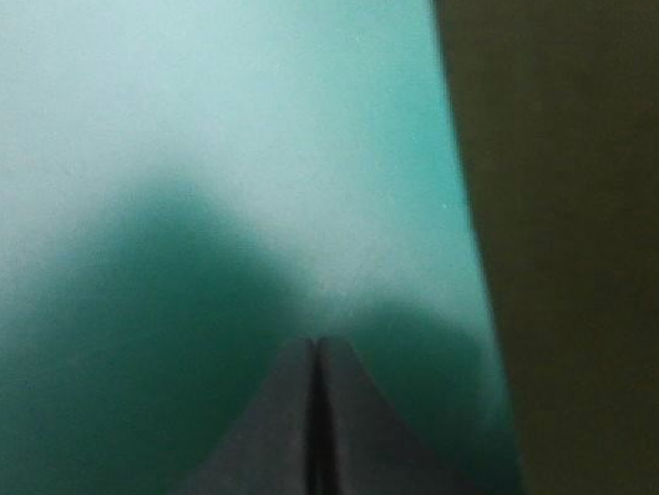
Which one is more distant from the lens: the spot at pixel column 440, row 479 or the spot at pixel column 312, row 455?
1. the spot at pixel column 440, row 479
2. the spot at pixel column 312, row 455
2
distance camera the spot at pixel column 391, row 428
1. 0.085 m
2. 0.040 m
1
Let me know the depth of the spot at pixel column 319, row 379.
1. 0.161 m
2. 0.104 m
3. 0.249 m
2
